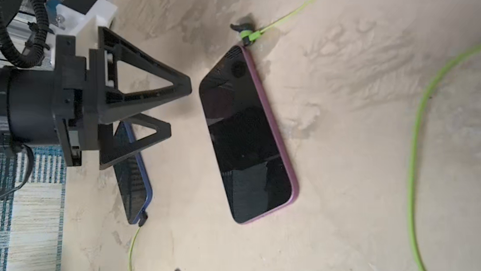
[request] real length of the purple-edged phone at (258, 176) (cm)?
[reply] Approximately 14.9 cm
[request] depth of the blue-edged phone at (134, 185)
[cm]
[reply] Approximately 43.7 cm
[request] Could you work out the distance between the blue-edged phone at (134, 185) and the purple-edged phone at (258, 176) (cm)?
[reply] Approximately 23.2 cm
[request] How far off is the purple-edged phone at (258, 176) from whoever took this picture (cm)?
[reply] Approximately 25.9 cm
